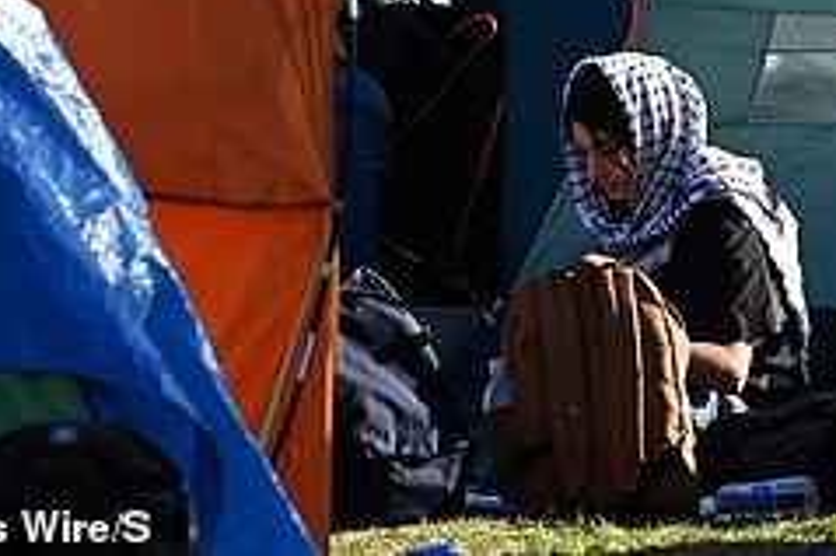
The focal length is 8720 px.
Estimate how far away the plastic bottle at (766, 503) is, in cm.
1504.7
